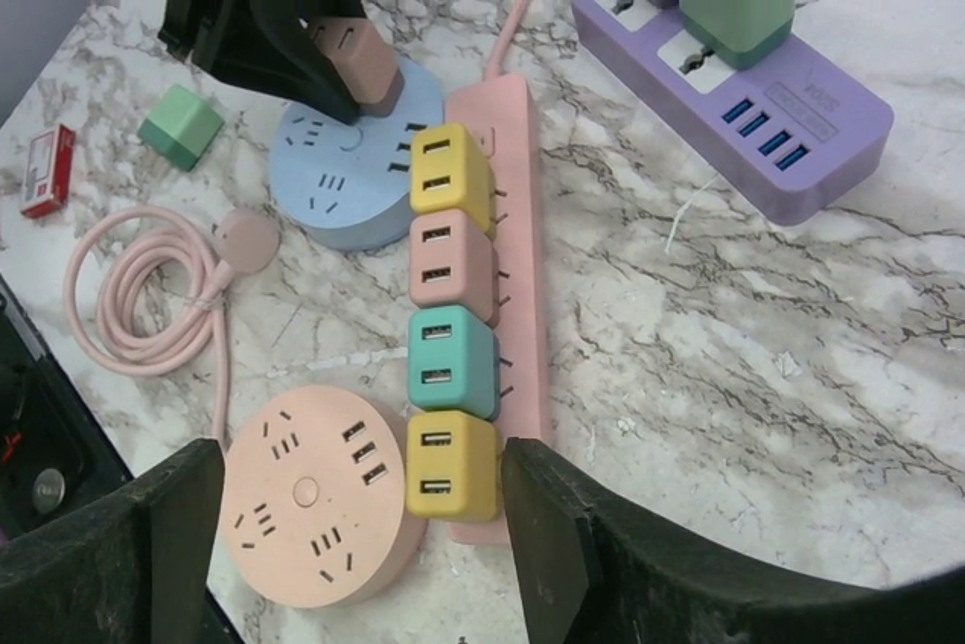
Question: Printed on a clear overhead transparency and flipped over, which side of the round blue socket at (338,163) would the teal cube plug at (181,128) show up on, right or left?
Answer: right

Question: Quick one, camera's view: which side of the purple power strip at (786,125) is closer to the gripper, left or right?
Answer: left

Question: Rotating the image by a full turn, which half holds the teal cube plug at (181,128), right or left?
Answer: left

Question: Suppose the round blue socket at (338,163) and the purple power strip at (786,125) trade spots. Would the round blue socket at (338,163) then be the one farther left in the image?
Answer: no

